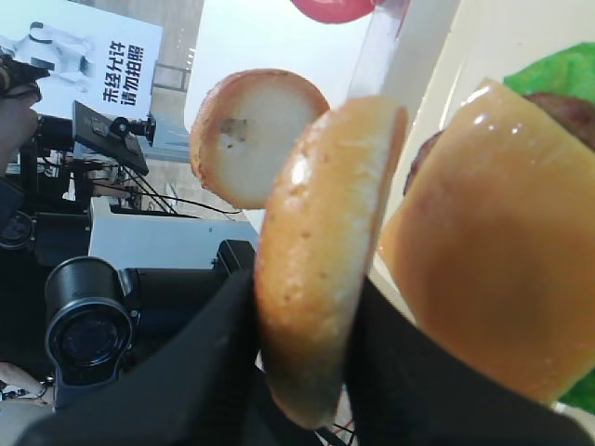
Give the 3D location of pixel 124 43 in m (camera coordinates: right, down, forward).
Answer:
(-0.948, -0.892, 2.464)

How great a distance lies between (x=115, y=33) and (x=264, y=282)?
8.840 feet

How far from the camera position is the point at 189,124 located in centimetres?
64.4

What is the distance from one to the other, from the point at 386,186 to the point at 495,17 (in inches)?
6.07

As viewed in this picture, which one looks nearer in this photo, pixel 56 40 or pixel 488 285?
pixel 488 285

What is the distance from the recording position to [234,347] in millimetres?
90

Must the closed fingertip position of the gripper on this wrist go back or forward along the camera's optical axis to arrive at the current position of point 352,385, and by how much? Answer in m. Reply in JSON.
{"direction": "back", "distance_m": 0.018}

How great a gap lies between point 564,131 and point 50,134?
4.784ft

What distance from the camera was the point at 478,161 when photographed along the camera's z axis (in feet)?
0.497

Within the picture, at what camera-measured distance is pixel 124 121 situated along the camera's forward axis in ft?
3.779

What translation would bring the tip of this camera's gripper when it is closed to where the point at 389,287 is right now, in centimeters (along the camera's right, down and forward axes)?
(5.1, 2.0, 13.8)

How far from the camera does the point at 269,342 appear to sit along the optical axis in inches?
3.96

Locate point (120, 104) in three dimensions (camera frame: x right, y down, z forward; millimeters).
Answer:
(-1021, -592, 2595)

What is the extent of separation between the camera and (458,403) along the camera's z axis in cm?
6.2

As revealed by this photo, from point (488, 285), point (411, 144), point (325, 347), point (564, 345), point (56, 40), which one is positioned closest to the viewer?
point (325, 347)

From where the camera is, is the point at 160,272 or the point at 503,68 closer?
the point at 503,68

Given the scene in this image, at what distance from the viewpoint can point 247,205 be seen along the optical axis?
0.299 m

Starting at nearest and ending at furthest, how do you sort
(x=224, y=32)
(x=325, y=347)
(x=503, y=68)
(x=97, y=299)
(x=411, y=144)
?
(x=325, y=347)
(x=503, y=68)
(x=411, y=144)
(x=97, y=299)
(x=224, y=32)

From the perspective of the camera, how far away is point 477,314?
0.145 meters

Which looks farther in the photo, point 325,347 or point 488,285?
point 488,285

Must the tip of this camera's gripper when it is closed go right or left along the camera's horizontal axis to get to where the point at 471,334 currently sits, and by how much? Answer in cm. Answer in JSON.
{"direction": "right", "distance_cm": 5.5}

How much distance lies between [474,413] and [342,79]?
0.963 feet

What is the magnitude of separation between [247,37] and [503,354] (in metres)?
0.426

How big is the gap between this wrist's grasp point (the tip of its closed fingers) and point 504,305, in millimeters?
63

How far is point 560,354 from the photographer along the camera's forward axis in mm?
121

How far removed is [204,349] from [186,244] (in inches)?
34.21

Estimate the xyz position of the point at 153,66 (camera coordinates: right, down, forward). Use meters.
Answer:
(-0.824, -0.802, 2.572)
